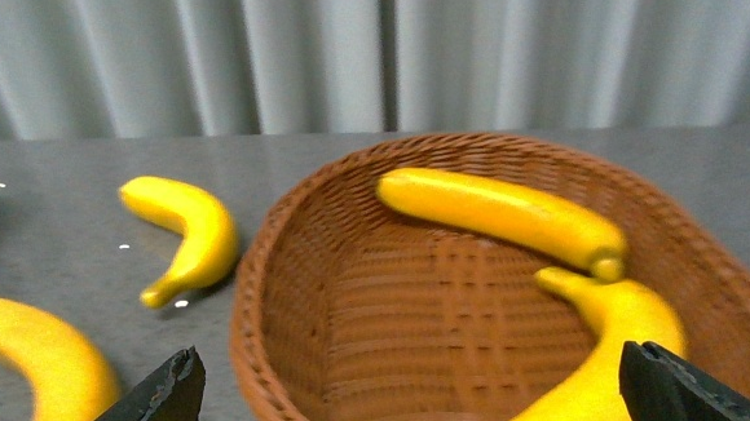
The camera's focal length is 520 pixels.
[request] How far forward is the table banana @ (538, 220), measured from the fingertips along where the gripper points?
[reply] Around 23.0 centimeters forward.
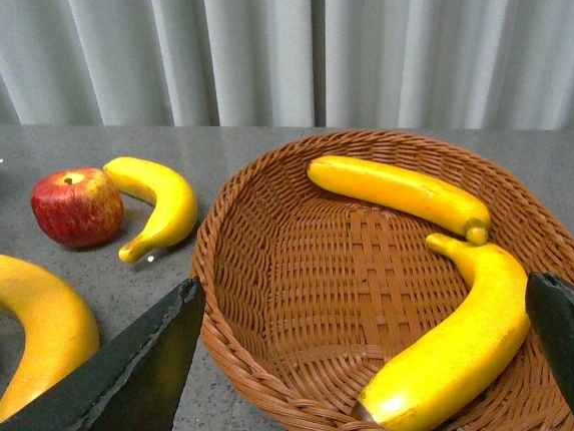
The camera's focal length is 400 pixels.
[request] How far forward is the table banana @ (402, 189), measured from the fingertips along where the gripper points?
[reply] Around 24.9 centimeters forward.
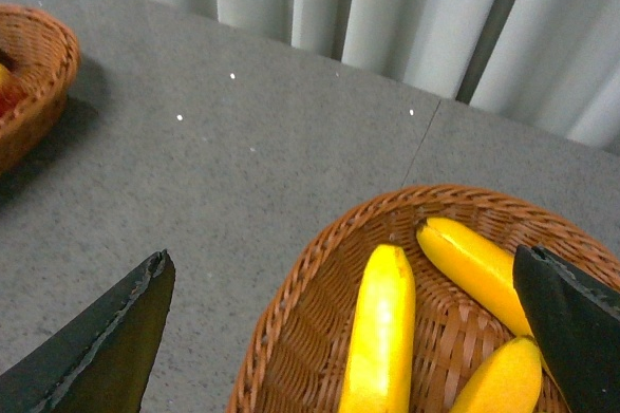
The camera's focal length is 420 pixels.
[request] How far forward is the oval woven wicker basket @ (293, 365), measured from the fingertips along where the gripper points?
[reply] Around 8.7 centimeters forward.
